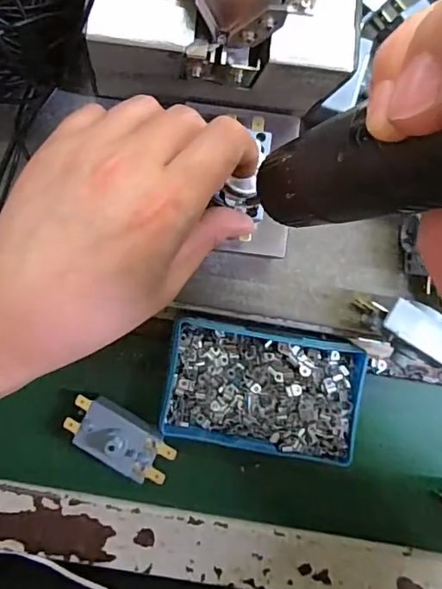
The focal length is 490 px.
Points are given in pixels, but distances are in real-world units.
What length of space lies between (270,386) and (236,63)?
195 millimetres

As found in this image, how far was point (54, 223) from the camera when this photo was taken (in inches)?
7.14

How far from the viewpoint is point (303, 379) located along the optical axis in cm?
32.4

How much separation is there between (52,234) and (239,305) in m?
0.143

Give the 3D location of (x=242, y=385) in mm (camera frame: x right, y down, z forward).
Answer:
(11, 53, 327)

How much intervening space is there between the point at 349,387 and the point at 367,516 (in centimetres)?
8.9

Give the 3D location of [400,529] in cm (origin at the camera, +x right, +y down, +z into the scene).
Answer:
(10.7, 14.0, 35.8)

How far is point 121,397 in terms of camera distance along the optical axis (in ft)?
1.045

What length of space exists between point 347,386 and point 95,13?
252 millimetres

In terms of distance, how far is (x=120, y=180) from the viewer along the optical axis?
18.2 centimetres

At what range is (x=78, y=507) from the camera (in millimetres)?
321

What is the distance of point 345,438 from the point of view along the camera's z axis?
1.061ft

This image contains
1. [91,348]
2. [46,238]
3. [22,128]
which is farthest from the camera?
[22,128]

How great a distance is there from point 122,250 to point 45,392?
185 millimetres

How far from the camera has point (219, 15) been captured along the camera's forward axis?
0.669 feet

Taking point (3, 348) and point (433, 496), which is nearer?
point (3, 348)

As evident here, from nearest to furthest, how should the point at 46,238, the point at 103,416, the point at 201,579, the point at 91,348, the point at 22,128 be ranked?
the point at 46,238
the point at 91,348
the point at 22,128
the point at 103,416
the point at 201,579

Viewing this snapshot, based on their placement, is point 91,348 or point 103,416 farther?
point 103,416

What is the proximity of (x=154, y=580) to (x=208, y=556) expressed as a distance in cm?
3.6

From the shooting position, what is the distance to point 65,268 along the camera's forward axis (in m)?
0.179

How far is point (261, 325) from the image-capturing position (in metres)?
0.316

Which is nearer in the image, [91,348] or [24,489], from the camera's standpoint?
[91,348]

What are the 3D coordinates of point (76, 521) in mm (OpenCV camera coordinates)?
(-91, 136, 321)
